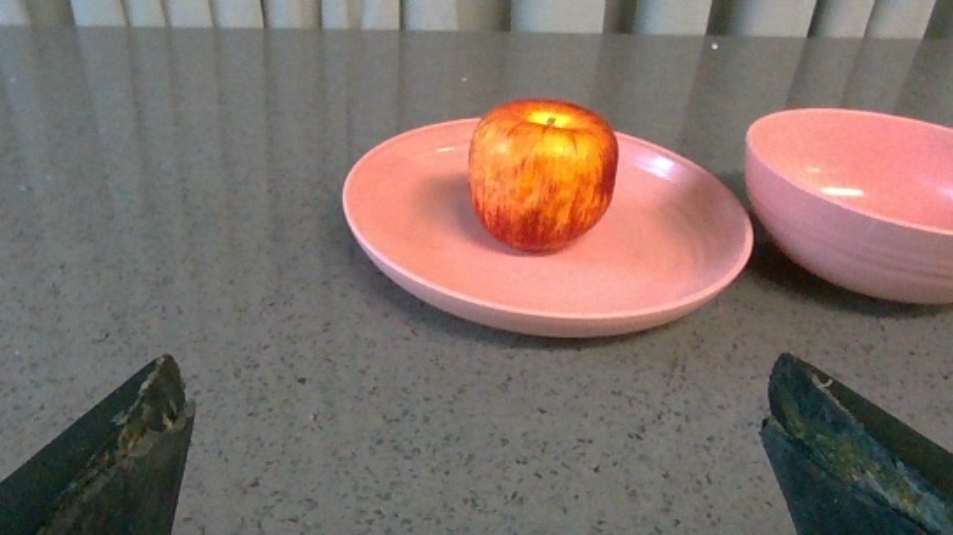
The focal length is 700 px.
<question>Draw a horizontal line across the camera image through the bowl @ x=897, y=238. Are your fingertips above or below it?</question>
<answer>below</answer>
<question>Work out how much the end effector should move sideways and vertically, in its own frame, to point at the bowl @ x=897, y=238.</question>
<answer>right: 0.182 m, down: 0.070 m</answer>
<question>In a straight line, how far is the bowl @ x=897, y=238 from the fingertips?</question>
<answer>0.245 m</answer>
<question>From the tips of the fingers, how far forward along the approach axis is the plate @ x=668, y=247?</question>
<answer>0.211 m</answer>
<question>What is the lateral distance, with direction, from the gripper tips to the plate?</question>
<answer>right: 0.123 m</answer>
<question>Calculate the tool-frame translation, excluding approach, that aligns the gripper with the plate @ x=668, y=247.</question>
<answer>right: 0.123 m, down: 0.114 m</answer>
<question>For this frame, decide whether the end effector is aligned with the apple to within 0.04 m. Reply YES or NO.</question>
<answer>NO</answer>
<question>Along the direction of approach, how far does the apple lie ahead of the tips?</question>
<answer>0.196 m</answer>
